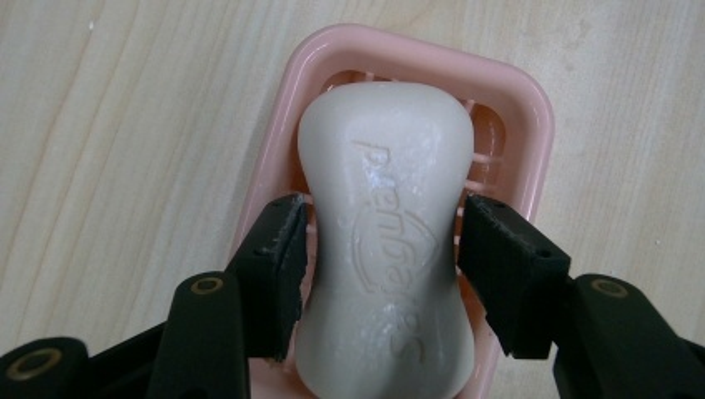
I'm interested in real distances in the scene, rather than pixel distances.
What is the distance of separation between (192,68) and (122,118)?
0.03 m

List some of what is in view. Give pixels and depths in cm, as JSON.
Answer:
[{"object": "white soap bar", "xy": [386, 250], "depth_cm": 8.0}, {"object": "pink ribbed soap dish", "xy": [522, 108], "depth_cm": 10.8}]

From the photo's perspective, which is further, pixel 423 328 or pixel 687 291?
pixel 687 291

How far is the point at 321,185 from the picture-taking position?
0.08m

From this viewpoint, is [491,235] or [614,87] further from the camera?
[614,87]

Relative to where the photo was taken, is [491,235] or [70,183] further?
[70,183]

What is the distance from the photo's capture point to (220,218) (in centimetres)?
13.9

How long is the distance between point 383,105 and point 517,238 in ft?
0.14

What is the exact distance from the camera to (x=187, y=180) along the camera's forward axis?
5.51 inches

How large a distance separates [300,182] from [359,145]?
28 millimetres

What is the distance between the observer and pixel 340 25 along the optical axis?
11.0cm

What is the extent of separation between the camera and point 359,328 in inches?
3.08

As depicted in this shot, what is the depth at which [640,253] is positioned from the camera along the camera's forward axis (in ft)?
0.45

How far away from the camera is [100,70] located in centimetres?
14.2

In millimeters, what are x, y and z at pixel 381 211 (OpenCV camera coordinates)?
(6, 3, 80)

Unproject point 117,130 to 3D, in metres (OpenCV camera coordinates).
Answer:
(-0.093, -0.027, 0.141)

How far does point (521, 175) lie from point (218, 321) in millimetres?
92

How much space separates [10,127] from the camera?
142mm
